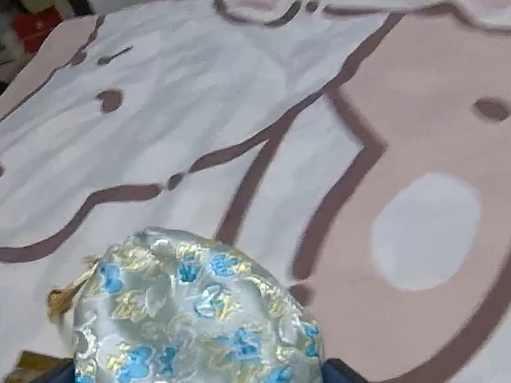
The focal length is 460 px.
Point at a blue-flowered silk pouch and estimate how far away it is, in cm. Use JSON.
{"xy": [200, 359], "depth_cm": 11.7}
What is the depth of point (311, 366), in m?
0.123
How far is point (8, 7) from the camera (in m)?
1.264
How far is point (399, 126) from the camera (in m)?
0.224
